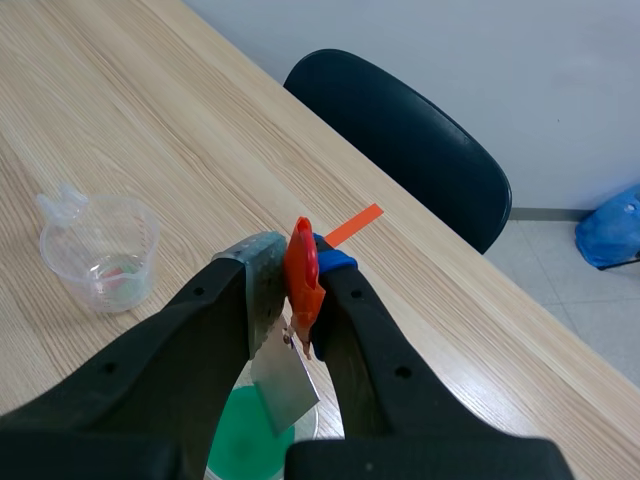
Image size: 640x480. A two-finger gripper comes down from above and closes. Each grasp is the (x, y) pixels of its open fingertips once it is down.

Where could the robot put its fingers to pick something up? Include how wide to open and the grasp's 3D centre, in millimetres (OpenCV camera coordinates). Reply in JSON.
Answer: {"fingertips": [[36, 258], [86, 247]], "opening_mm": 40, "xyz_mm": [-241, 14, 354]}

